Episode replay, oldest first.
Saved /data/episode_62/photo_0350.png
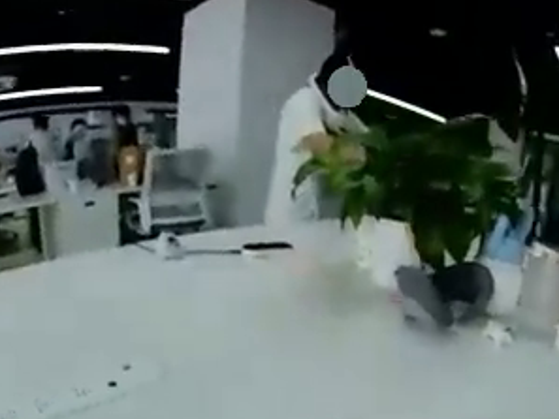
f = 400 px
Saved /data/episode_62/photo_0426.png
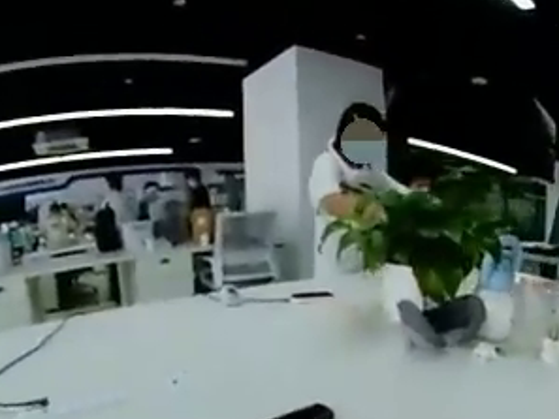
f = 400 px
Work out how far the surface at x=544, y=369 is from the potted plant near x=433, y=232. roughly 12 inches
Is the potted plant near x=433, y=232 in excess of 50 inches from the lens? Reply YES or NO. NO
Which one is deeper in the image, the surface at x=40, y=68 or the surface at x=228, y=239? the surface at x=40, y=68
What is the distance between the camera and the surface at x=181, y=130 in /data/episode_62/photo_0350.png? roughly 151 inches
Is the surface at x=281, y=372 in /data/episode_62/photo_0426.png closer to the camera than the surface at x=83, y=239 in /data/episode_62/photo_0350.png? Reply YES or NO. YES
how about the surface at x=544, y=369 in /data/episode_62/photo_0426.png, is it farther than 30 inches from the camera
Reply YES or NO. NO
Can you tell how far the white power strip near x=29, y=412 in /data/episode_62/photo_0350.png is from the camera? roughly 11 inches
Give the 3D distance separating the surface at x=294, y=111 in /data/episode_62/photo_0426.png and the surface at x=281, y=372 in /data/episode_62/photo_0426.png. roughly 121 inches
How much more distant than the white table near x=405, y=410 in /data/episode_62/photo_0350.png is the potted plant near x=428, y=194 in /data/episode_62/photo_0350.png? roughly 10 inches
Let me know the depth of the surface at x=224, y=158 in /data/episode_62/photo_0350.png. roughly 129 inches
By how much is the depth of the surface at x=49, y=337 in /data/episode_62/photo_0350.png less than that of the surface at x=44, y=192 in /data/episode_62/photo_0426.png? 179 inches
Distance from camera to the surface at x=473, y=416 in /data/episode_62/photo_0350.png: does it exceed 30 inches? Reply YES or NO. NO
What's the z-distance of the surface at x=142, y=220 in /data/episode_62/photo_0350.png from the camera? roughly 99 inches
